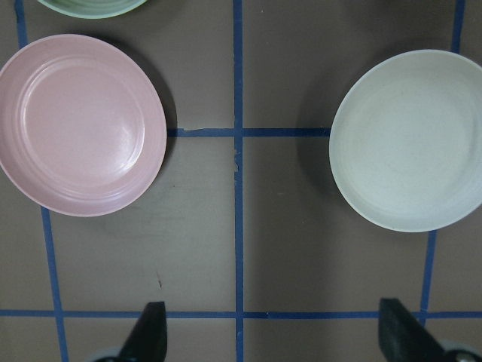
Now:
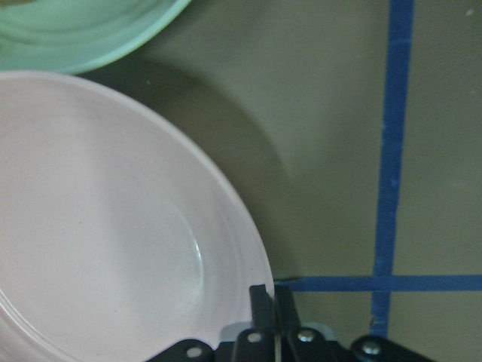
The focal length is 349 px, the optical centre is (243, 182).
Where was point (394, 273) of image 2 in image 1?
[242, 127]
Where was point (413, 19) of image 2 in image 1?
[244, 11]
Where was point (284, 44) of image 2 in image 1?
[193, 17]
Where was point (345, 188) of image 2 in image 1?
[219, 84]
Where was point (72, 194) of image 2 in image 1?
[92, 78]
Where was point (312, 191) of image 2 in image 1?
[205, 85]
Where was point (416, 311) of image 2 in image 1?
[253, 147]
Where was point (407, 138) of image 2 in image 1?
[245, 62]
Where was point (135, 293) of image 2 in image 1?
[118, 133]
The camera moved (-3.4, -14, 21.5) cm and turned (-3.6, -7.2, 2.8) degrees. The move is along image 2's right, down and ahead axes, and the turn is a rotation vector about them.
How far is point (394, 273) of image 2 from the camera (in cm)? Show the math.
In image 1: (242, 127)
Lens distortion: small
Without the rotation = (242, 127) rotated by (3.6, 7.2, -2.8) degrees = (283, 103)
Disparity in y = 103 - 273 = -170 px
Pixels from centre = 103 - 182 = -79 px
Depth = (focal length * move down - pixels from centre * move ahead) / disparity = (349 * (-14) - (-79) * 21.5) / (-170) = (-4886 - (-1698.5)) / (-170) = -3187.5 / (-170) = 18.8 cm
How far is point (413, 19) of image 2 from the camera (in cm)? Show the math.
In image 1: (244, 11)
Lens distortion: small
Without the rotation = (244, 11) rotated by (3.6, 7.2, -2.8) degrees = (280, -19)
Disparity in x = 280 - 413 = -133 px
Pixels from centre = 280 - 243 = 37 px
Depth = (focal length * move right - pixels from centre * move ahead) / disparity = (349 * (-3.4) - 37 * 21.5) / (-133) = (-1186.6 - 795.5) / (-133) = -1982.1 / (-133) = 14.9 cm
